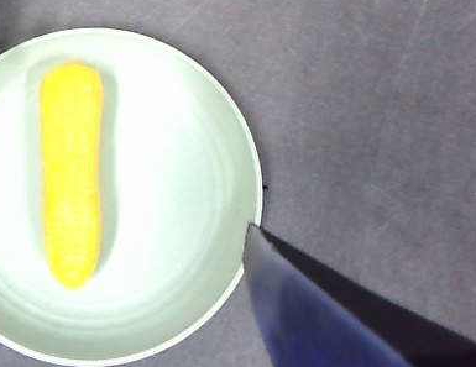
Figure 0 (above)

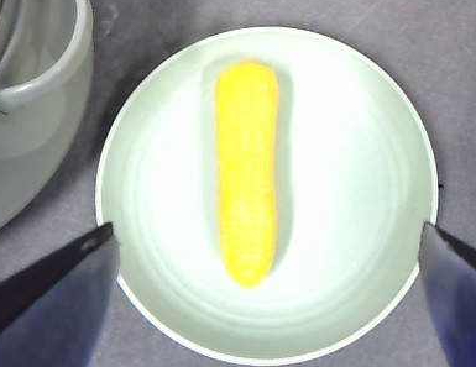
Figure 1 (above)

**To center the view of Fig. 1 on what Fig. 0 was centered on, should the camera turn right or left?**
Right

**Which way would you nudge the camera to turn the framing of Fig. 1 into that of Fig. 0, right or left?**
Right

